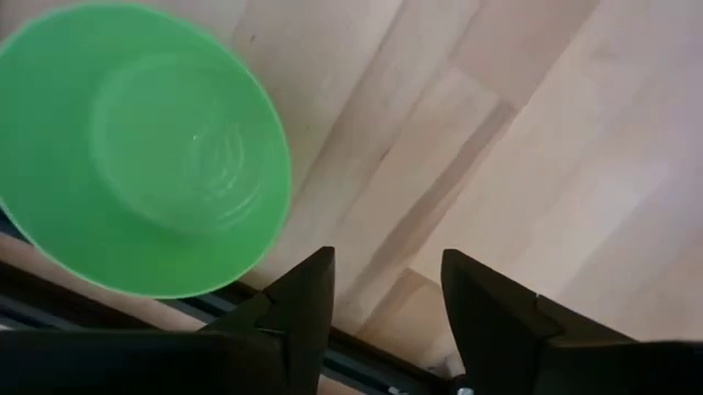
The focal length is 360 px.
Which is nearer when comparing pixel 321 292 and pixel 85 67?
pixel 321 292

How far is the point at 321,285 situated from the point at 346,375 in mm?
171

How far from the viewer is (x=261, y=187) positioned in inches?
7.34

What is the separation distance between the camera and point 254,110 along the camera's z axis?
0.174 metres

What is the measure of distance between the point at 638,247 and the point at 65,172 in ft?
1.037

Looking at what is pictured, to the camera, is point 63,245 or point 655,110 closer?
point 63,245

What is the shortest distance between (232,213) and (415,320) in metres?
0.130

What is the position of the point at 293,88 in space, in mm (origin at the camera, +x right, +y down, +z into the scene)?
(-30, -56, 175)

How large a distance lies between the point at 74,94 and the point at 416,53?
0.161 meters

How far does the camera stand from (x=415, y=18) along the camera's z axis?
0.546 ft

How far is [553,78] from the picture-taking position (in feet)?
0.584

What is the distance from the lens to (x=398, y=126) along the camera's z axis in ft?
0.602

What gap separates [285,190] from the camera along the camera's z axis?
0.532ft

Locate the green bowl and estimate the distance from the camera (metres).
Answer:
[144,155], 0.181 metres

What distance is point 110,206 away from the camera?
0.599 feet

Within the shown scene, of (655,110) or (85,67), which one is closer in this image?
(85,67)

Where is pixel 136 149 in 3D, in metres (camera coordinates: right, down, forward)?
(-0.111, -0.026, 0.180)

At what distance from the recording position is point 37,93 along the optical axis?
0.151 m
